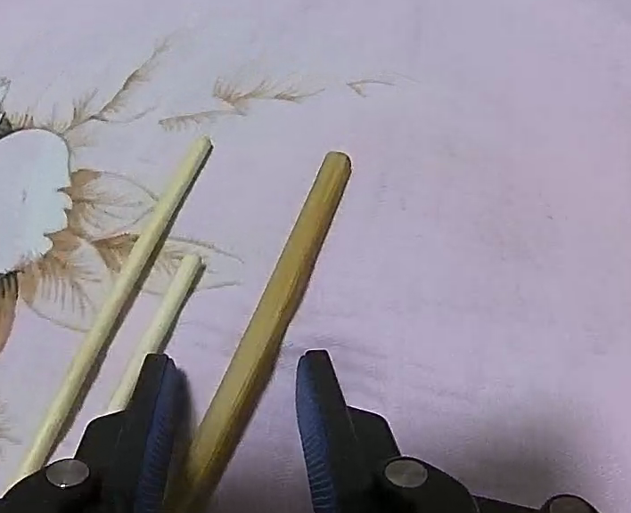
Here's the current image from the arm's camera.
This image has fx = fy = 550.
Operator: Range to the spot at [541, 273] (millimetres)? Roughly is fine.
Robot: 135 mm.
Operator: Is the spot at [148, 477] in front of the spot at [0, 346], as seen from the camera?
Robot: Yep.
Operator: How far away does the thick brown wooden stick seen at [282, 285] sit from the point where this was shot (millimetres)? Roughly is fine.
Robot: 131 mm.
